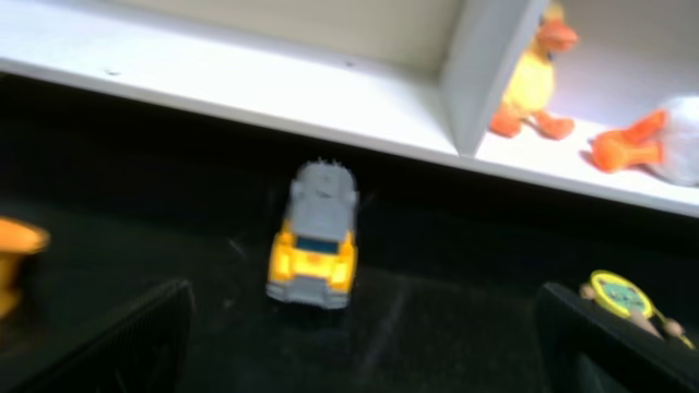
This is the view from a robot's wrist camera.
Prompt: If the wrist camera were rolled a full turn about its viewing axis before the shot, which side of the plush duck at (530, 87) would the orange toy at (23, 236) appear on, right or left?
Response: left

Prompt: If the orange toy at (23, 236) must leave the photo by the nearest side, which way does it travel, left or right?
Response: left

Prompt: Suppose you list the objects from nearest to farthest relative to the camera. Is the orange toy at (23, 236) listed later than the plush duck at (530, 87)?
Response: no

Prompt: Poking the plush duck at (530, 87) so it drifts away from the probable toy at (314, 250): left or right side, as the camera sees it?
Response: left

